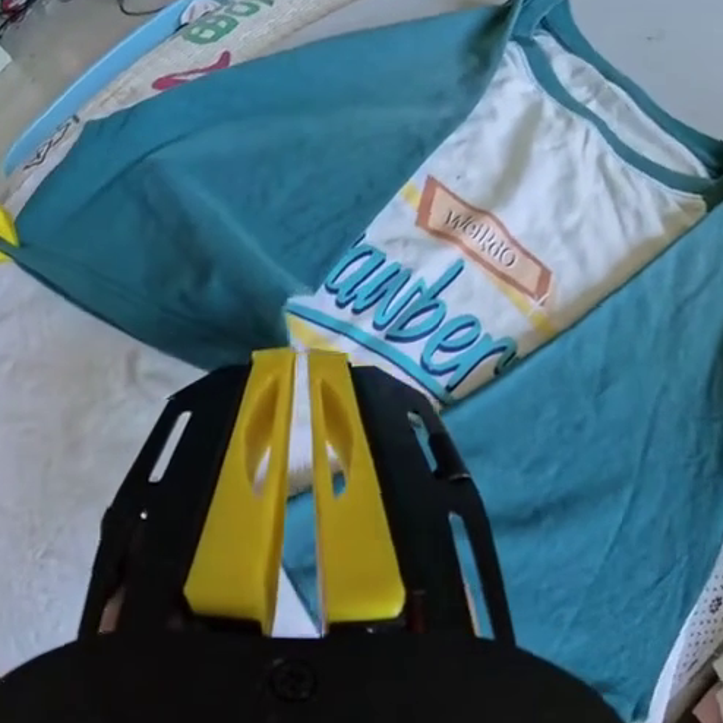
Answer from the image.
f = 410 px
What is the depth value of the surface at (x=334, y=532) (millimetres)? 70mm.
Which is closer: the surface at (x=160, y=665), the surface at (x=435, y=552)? The surface at (x=160, y=665).
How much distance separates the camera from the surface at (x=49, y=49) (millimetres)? 1235mm.
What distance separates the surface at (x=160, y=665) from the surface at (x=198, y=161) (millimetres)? 321mm.
